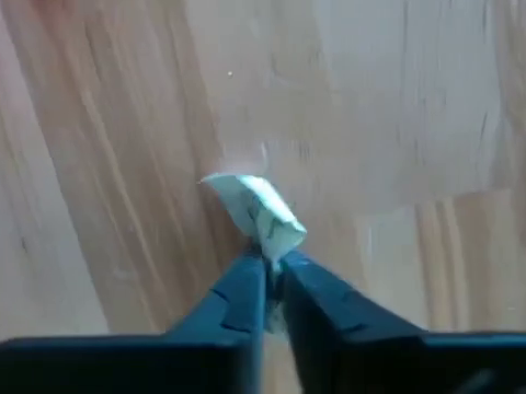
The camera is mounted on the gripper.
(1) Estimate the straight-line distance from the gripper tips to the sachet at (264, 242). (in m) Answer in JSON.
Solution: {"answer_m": 0.008}
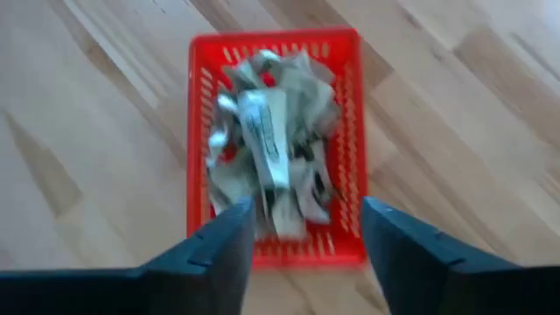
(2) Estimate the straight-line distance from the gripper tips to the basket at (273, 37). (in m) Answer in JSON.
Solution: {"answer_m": 0.130}
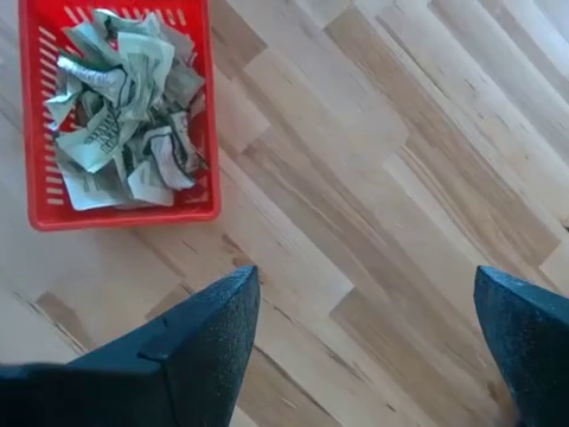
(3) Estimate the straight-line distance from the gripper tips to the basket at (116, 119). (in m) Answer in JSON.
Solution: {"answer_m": 0.238}
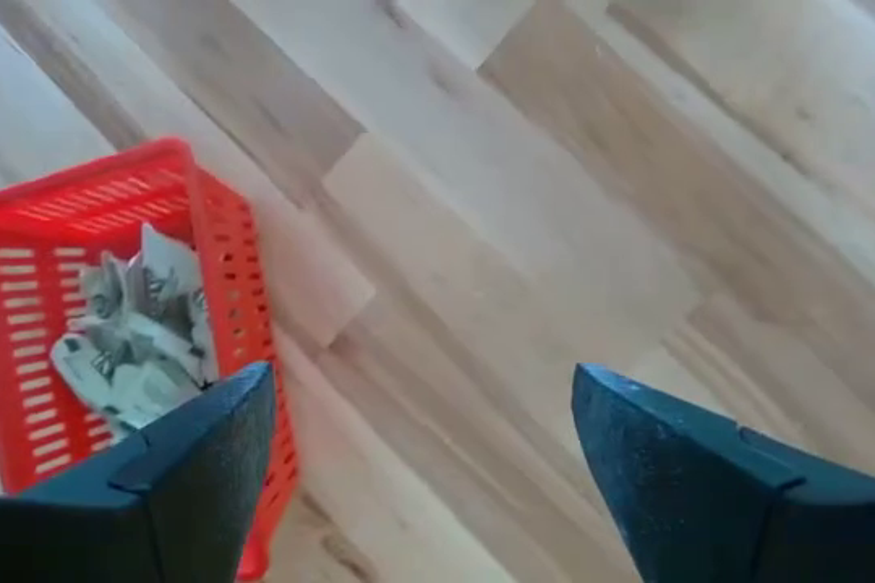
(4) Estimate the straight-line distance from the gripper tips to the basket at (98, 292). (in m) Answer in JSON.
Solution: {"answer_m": 0.190}
